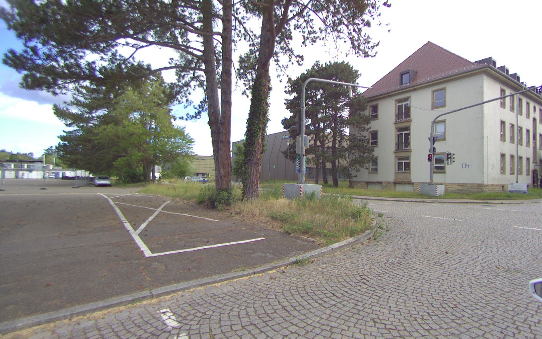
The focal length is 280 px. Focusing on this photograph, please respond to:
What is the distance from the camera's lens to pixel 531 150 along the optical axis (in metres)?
37.8

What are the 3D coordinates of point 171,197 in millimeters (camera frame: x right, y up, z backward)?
(-5344, -1308, -14618)

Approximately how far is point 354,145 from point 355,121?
2741mm

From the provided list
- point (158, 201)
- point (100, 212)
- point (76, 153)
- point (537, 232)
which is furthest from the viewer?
point (76, 153)

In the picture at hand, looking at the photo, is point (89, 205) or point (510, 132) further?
point (510, 132)

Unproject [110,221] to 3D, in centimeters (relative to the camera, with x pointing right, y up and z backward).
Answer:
(-466, -137, -798)

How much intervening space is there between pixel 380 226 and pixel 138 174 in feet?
125

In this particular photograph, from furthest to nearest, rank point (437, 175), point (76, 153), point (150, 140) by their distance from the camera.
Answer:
point (150, 140) → point (76, 153) → point (437, 175)

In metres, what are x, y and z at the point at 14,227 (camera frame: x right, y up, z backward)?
(-6.39, -1.33, -6.88)

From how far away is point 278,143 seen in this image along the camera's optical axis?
5579 cm

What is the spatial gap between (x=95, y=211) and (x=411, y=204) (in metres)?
14.3

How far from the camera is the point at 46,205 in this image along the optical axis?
10.2 metres

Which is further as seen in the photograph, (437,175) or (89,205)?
(437,175)

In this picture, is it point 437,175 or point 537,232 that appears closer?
point 537,232

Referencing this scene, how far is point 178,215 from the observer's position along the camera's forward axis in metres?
8.89

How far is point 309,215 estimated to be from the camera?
7597mm

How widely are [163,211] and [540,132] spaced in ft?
173

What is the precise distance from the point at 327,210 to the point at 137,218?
6.00 m

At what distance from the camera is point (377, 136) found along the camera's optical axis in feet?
122

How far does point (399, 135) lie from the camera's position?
1442 inches

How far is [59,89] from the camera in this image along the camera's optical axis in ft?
27.9

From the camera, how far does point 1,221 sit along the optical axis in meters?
7.41

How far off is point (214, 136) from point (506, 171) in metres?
35.4
